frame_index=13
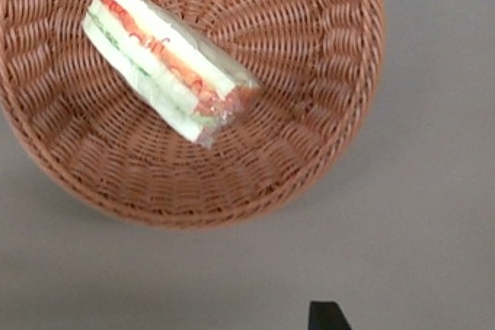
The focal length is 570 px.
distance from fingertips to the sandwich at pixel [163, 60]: 23 cm
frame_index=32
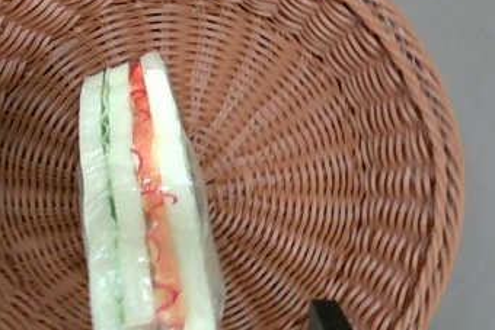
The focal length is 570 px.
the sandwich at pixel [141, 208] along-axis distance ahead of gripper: 8 cm
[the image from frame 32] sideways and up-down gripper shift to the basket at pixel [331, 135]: 9 cm right, 2 cm up
